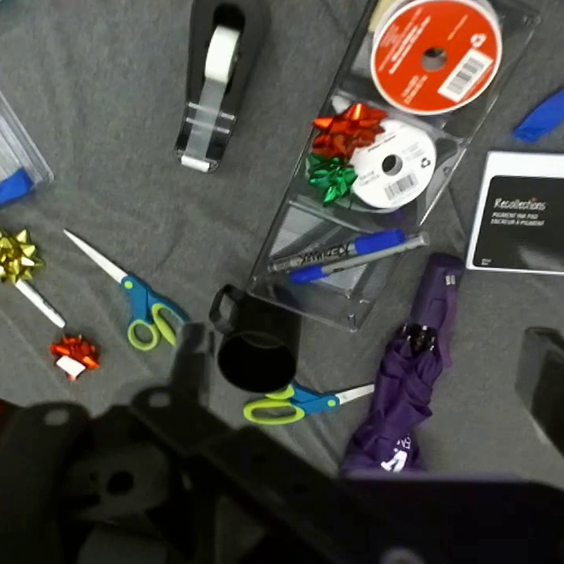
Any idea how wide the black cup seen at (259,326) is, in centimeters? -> 9.3 centimeters.
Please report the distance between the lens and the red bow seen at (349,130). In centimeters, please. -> 50.0 centimeters.
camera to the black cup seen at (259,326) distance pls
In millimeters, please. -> 571 millimeters.
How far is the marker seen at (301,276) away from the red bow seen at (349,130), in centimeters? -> 17.5 centimeters.
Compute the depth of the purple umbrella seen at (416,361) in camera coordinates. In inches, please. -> 25.3 inches.
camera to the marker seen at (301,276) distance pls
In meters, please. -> 0.617 meters.
